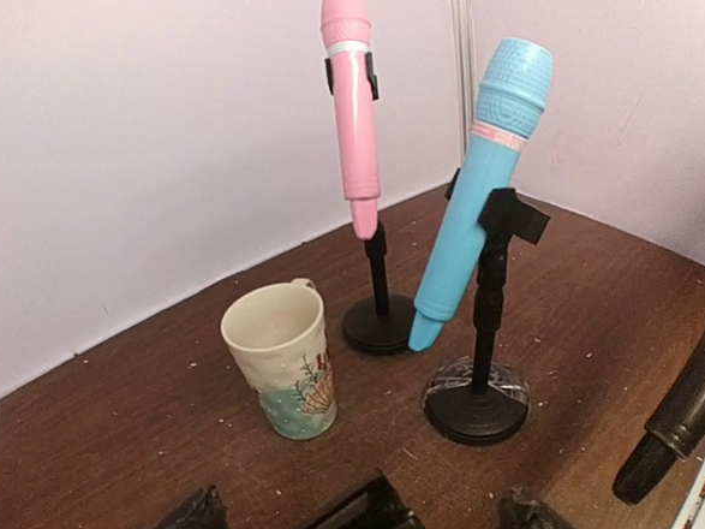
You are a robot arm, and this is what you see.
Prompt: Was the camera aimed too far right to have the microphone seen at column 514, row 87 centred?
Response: no

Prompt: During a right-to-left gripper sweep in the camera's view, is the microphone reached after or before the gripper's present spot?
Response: before

